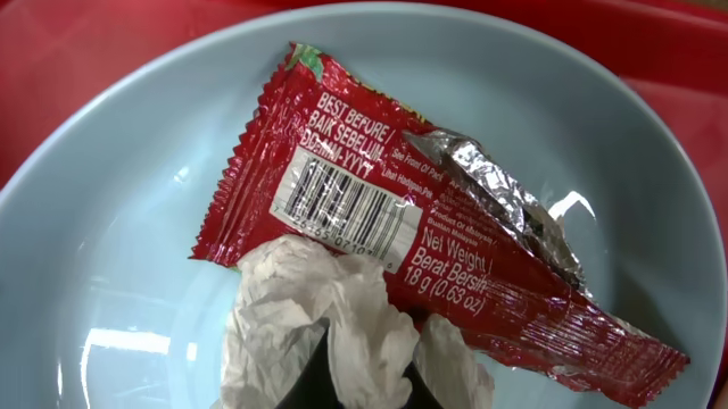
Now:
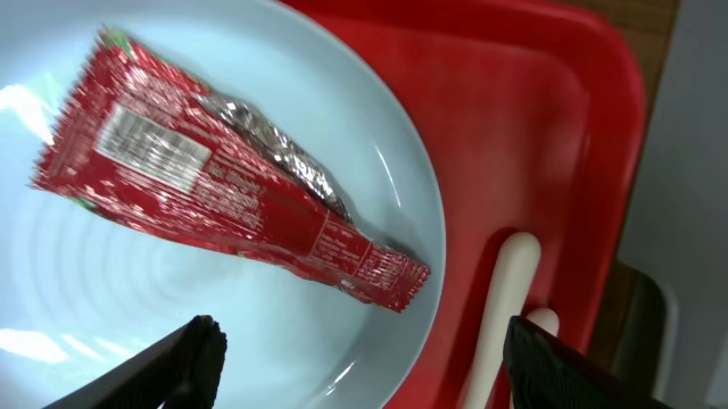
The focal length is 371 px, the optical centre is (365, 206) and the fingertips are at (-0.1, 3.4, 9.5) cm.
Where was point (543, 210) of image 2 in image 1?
out of view
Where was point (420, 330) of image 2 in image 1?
out of view
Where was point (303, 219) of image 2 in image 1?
[540, 302]
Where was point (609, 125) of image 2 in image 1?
out of view
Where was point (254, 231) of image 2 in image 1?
[477, 320]
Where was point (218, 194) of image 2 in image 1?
[435, 275]
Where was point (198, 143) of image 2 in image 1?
[406, 201]
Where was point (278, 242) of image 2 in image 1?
[503, 332]
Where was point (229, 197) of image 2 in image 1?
[449, 277]
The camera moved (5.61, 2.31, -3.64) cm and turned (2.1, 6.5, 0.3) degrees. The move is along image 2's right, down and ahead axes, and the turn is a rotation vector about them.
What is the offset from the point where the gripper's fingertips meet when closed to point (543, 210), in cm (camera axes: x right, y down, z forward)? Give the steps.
In image 1: out of view, so can't triangulate
Depth ≈ 17.5 cm
Right of the camera = (x - centre x) · depth / focal length = (543 - 365) · 17.5 / 371 = 8.4 cm
Down from the camera = (y - centre y) · depth / focal length = (210 - 206) · 17.5 / 371 = 0.2 cm
From the fingertips = (right, down, depth) - fingertips = (8.4, 0.2, 17.5) - (-0.1, 3.4, 9.5) = (8.5, -3.2, 8.0) cm
Between the fingers? no
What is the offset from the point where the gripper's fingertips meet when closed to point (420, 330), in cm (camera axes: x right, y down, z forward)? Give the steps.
In image 1: out of view, so can't triangulate
Depth ≈ 15.7 cm
Right of the camera = (x - centre x) · depth / focal length = (420 - 365) · 15.7 / 371 = 2.3 cm
Down from the camera = (y - centre y) · depth / focal length = (330 - 206) · 15.7 / 371 = 5.2 cm
From the fingertips = (right, down, depth) - fingertips = (2.3, 5.2, 15.7) - (-0.1, 3.4, 9.5) = (2.4, 1.8, 6.2) cm
Between the fingers? no
